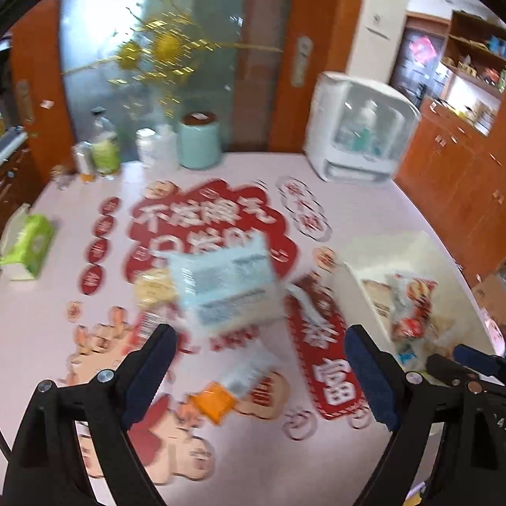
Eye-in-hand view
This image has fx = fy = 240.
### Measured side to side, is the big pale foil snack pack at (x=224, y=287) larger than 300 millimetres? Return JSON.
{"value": false}

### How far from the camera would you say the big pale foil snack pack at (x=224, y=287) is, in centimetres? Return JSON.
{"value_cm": 31.8}

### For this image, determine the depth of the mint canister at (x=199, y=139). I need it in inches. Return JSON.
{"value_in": 19.8}

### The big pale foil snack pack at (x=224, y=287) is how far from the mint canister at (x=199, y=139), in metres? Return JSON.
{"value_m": 0.387}

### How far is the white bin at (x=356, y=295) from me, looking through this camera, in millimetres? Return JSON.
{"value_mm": 316}

